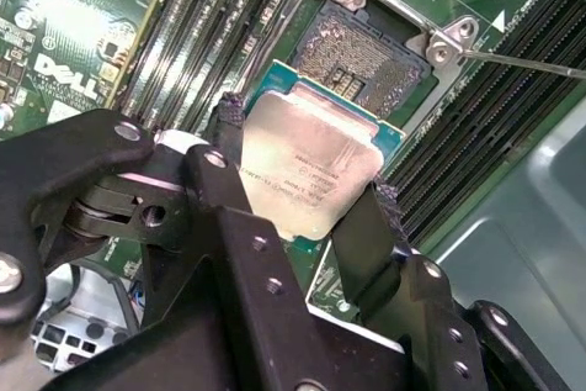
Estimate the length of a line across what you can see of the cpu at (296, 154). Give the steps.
Physical span ≈ 4.2 cm
Edge pixels: (244, 120), (358, 195)
Span in pixels = √((358 − 244)² + (195 − 120)²) = 136 px
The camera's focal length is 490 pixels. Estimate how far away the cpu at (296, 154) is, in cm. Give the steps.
Depth = focal length × physical span / span in pixels = 490 × 4.2 / 136 = 15.1 cm
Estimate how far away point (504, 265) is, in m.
0.207
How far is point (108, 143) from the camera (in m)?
0.097
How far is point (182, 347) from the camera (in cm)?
6.7
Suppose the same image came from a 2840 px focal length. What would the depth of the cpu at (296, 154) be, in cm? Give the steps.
Depth = focal length × physical span / span in pixels = 2840 × 4.2 / 136 = 87.7 cm
